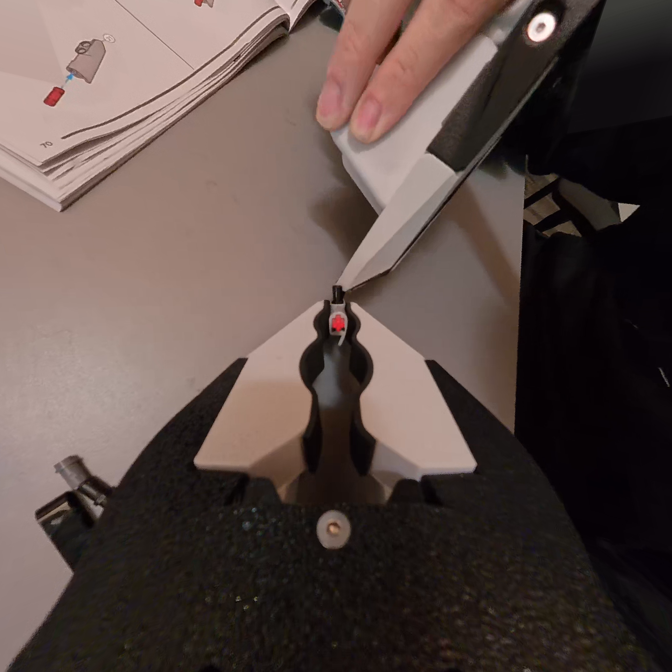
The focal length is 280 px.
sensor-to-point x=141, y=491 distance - 0.059 m
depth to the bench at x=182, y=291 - 0.126 m
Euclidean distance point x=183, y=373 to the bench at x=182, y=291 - 0.037 m
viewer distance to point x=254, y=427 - 0.073 m
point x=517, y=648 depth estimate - 0.038 m
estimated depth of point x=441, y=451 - 0.068 m
